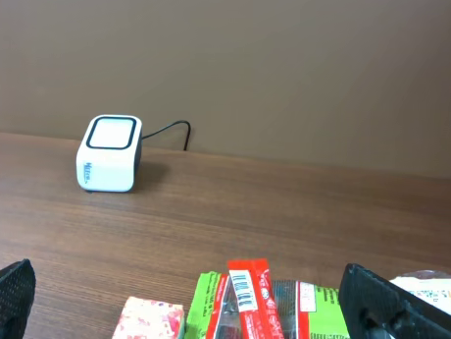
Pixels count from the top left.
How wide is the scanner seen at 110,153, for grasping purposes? 9.6 centimetres.
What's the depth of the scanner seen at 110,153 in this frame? 48.1 centimetres.
